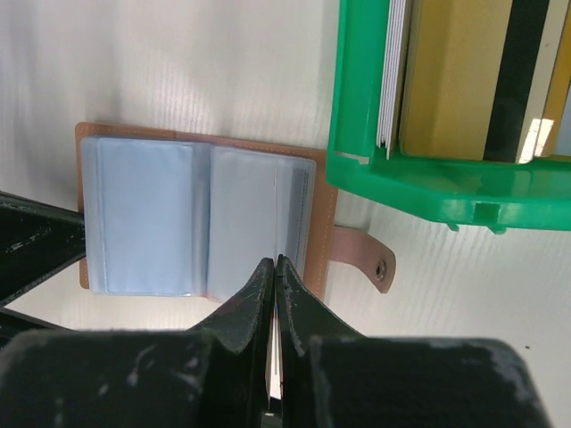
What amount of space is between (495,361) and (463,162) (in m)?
0.147

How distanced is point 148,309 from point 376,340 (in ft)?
0.801

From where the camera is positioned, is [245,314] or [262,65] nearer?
[245,314]

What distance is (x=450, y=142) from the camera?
164 mm

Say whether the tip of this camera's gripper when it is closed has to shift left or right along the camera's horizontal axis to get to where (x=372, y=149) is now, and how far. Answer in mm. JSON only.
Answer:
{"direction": "right", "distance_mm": 40}

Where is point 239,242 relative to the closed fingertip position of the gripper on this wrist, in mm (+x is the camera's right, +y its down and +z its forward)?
(-23, -5, 57)

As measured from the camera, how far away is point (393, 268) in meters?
0.160

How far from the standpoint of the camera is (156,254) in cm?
21.2

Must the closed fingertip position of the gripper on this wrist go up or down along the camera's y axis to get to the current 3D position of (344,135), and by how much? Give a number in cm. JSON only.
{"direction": "up", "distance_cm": 5.6}

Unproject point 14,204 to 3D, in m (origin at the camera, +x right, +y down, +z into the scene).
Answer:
(-0.146, -0.007, 0.186)

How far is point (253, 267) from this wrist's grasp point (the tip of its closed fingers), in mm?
63

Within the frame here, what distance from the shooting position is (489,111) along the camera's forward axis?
0.154 meters

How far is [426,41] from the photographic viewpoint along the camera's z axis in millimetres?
159

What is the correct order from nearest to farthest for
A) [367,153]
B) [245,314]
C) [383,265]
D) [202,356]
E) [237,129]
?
[202,356] < [245,314] < [367,153] < [383,265] < [237,129]

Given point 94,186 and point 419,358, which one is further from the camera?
point 94,186

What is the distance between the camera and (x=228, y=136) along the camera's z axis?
0.202m

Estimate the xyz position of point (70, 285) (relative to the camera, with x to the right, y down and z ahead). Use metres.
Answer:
(-0.159, 0.051, 0.256)

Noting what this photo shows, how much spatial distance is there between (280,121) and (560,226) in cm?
13.5

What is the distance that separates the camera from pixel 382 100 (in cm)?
13.2

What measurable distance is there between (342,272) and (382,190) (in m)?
0.085

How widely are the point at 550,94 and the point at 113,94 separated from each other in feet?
0.742

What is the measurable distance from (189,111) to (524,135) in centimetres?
17.0

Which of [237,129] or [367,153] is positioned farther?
[237,129]

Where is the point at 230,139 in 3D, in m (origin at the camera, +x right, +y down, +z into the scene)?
(-0.031, -0.044, 0.200)

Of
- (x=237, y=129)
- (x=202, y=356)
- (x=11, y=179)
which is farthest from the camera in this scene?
(x=11, y=179)

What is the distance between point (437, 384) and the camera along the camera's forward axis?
1.22 inches

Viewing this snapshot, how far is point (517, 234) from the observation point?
0.183 metres
